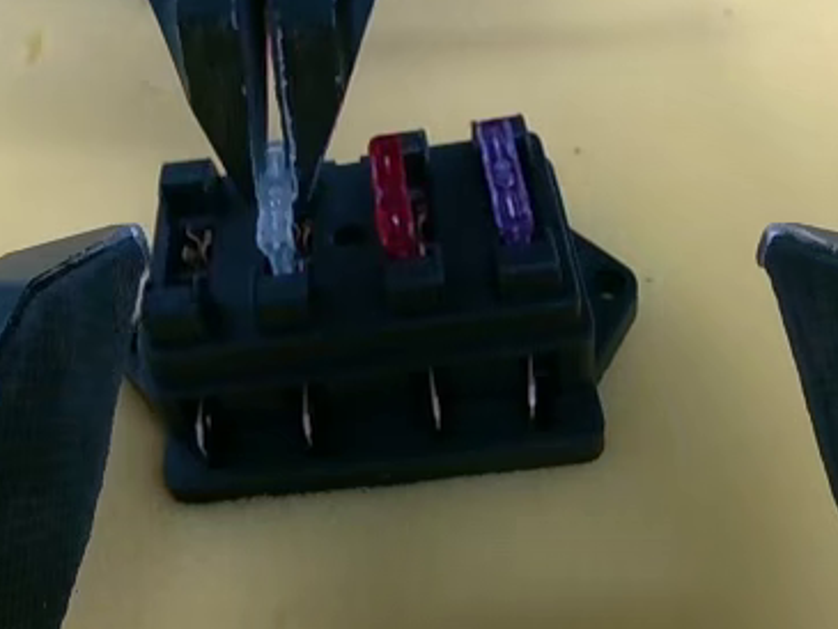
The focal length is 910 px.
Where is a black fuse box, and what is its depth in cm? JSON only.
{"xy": [361, 368], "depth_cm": 12.0}
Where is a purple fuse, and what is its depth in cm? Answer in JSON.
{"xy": [494, 138], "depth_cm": 13.0}
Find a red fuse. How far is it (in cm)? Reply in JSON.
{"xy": [398, 230], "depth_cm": 12.1}
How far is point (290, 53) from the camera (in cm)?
11.1
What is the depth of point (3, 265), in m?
0.08
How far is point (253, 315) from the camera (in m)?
0.12
